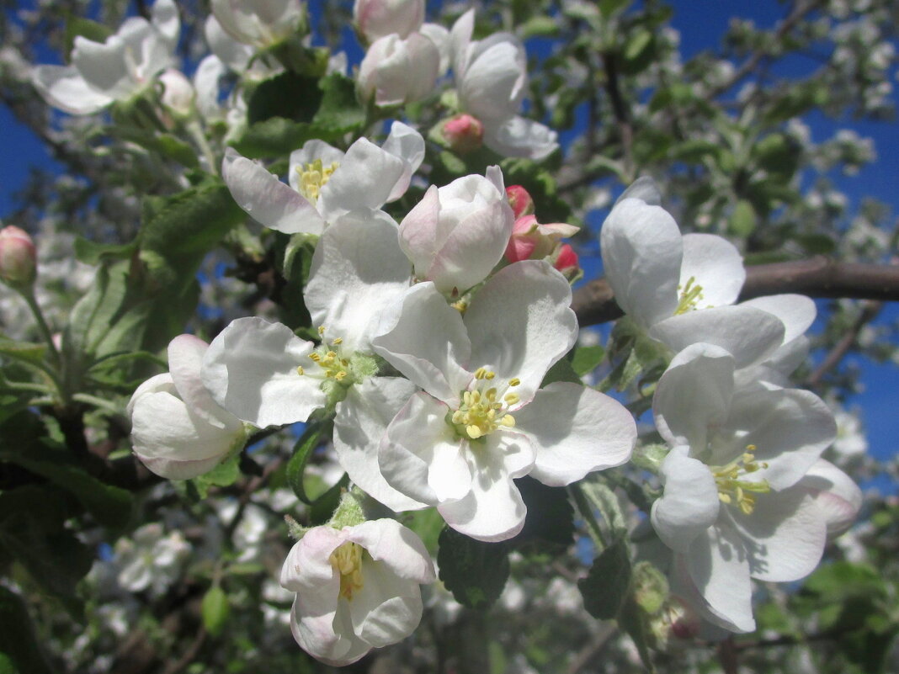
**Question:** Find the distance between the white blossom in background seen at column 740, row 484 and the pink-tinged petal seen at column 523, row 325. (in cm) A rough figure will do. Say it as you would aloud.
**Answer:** four centimetres

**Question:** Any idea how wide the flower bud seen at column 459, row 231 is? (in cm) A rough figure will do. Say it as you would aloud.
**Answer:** two centimetres

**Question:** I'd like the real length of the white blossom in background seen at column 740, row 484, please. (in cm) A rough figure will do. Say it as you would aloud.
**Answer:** four centimetres

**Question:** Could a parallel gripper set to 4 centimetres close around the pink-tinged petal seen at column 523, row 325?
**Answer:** yes

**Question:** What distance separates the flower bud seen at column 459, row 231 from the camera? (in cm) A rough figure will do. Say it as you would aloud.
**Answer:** fifteen centimetres

